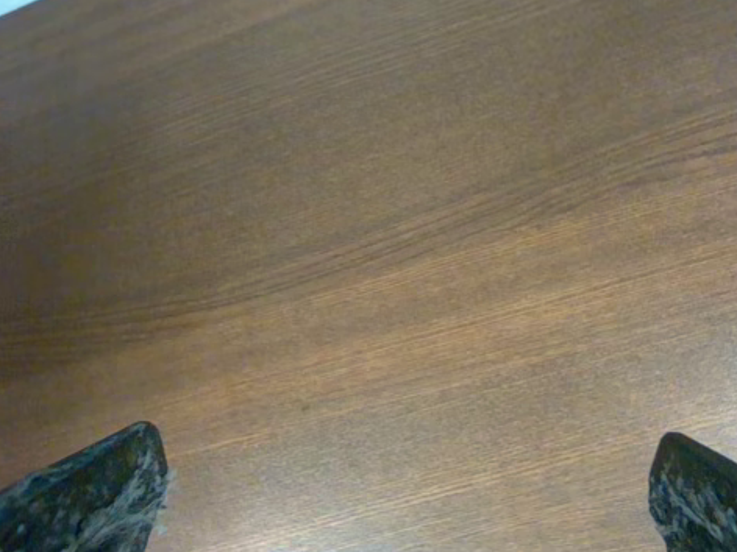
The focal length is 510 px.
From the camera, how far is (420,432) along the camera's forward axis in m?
0.361

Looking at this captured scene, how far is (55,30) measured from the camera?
1.910 feet

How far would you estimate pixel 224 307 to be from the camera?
1.427ft

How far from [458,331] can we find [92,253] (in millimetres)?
348

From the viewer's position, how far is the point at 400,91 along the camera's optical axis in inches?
16.98

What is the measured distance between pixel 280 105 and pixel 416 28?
138 mm

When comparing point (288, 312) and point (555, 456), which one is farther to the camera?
point (288, 312)

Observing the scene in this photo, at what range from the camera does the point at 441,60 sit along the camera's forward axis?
42.7cm

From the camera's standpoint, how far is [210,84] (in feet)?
1.632

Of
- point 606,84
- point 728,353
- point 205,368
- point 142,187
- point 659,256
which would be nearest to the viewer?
point 728,353

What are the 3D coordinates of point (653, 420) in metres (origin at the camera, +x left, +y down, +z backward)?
(-0.188, 0.095, -0.316)

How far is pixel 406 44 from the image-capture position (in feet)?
1.446

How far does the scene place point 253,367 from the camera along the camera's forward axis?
0.414 m

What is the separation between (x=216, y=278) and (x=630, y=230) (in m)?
0.332

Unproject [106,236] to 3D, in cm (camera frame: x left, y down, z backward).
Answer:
(24.0, -3.7, -49.2)

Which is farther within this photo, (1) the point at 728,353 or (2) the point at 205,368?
(2) the point at 205,368

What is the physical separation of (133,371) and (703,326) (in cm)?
44.4

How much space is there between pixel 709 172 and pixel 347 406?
314mm

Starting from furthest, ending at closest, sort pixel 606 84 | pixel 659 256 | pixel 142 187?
pixel 142 187 → pixel 606 84 → pixel 659 256

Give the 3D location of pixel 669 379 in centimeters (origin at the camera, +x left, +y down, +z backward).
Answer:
(-20.0, 6.9, -31.8)

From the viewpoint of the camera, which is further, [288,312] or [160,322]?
[160,322]

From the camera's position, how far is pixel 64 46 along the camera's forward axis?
1.878 feet

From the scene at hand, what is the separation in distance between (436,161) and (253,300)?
18.7 centimetres
